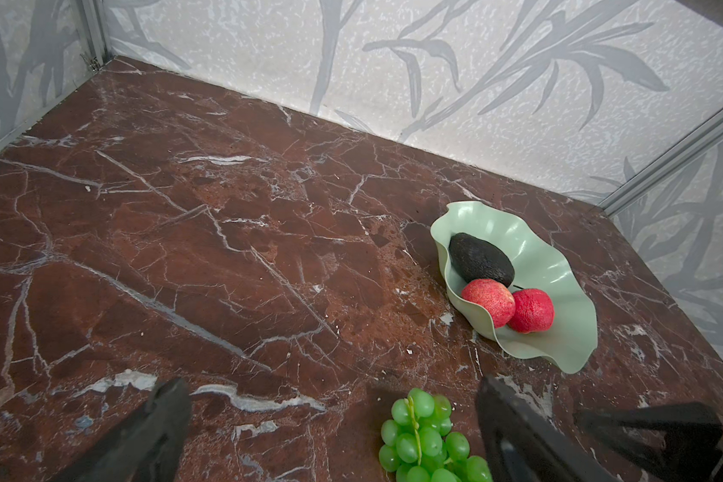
How far past the fingertips, in the pointing direction, is the dark avocado? Tell me briefly. The dark avocado: 26.5 centimetres.
How far in the gripper's pointing direction does the red apple at <483, 291> lie beyond the fingertips? Tell me briefly. Around 21.8 centimetres forward.
Need to know: does aligning with the fruit bowl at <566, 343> require a leftward move of the jaws? no
Left/right offset of the dark avocado with respect to the end effector? Tell me briefly. Something like 20.0 centimetres right.
Would the gripper still be short of the fruit bowl after advancing 30 centimetres in the direction it points? no
